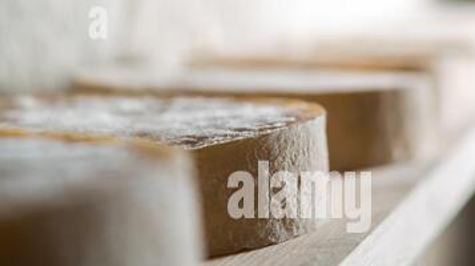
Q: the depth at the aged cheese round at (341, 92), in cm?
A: About 115.3 cm from the camera.
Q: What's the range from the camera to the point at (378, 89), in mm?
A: About 1166 mm.
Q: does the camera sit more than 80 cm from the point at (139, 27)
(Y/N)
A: Y
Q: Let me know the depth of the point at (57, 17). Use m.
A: Depth: 1.249 m.
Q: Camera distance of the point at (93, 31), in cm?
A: Maybe 131.3 cm.
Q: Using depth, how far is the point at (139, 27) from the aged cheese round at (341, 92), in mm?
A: Looks like 350 mm.
